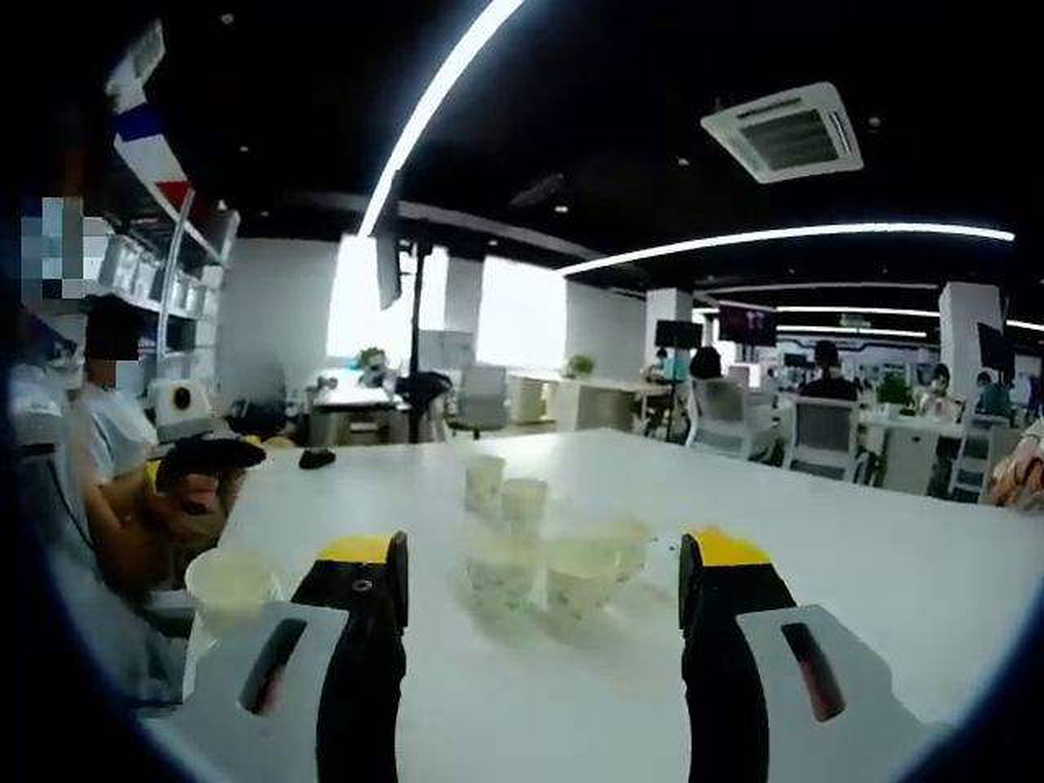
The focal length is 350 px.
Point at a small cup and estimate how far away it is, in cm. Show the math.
Pixel: (524, 496)
Opposite edges: (501, 508), (545, 508)
Size in the image = 545 - 501 = 44 px
Actual size ≈ 5.8 cm
Distance from the camera = focal length × actual size / size in the image = 350 × 5.8 / 44 = 46.1 cm
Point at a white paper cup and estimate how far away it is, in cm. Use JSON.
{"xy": [483, 477], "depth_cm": 53.4}
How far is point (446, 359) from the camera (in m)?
5.048
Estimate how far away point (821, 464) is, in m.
1.399
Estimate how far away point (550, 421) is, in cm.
534.7
